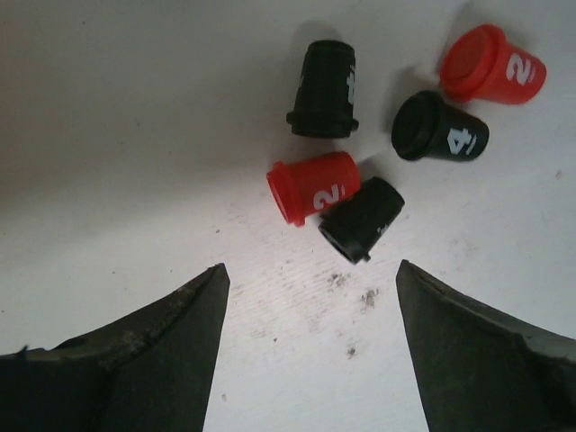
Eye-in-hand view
Estimate, in the real 3D scene, the distance from the point at (384, 340) to the point at (490, 121).
Approximately 15.2 cm
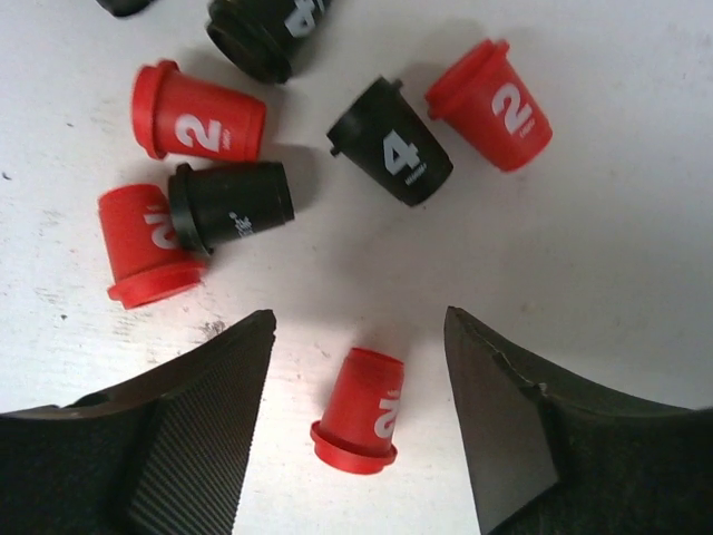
Estimate, in the real 3D scene, the distance from the point at (450, 261) to the point at (409, 74).
Approximately 7.9 cm
